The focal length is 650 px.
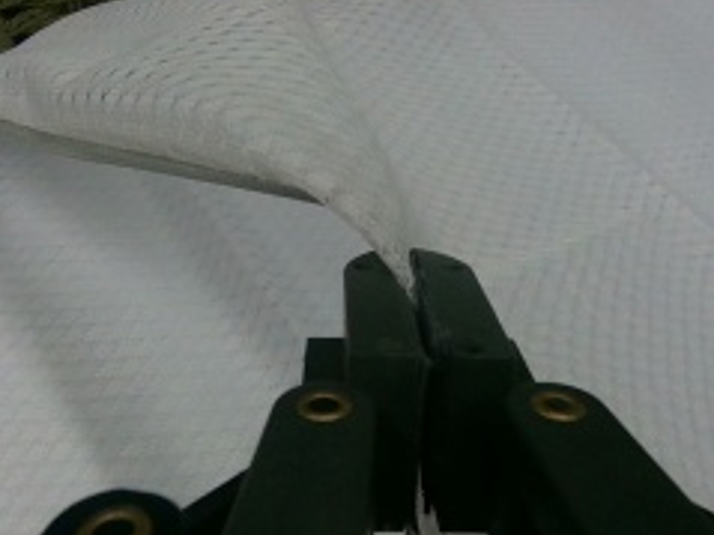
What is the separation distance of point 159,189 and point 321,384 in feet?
0.57

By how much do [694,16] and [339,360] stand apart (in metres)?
0.30

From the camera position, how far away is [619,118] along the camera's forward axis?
266 millimetres

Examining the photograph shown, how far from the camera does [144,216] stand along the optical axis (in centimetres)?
22.6

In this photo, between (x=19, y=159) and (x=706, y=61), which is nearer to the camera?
(x=19, y=159)

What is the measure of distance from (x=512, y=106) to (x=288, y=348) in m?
0.14

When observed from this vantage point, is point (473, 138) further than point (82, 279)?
Yes

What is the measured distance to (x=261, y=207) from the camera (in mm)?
231

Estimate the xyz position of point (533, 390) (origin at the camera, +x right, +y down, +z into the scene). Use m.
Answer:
(0.020, 0.014, 0.075)

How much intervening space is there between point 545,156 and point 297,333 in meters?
0.12

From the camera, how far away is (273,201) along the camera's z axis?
0.23 metres

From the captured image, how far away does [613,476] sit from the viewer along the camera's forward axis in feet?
0.20

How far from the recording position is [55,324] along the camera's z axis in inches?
7.97

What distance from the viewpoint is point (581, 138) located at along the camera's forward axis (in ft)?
0.85

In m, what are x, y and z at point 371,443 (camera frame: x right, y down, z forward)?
(0.001, 0.018, 0.066)

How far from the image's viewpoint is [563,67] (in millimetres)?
281

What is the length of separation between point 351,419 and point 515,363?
22 mm

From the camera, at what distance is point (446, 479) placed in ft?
0.26

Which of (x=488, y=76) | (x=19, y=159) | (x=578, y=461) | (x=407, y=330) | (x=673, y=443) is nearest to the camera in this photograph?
(x=578, y=461)

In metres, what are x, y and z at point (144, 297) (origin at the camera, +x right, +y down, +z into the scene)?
(-0.069, 0.010, 0.209)

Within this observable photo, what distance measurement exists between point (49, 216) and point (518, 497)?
0.20m

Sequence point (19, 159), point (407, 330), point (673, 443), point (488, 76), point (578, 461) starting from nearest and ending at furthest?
point (578, 461)
point (407, 330)
point (673, 443)
point (19, 159)
point (488, 76)

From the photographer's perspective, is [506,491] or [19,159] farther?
[19,159]
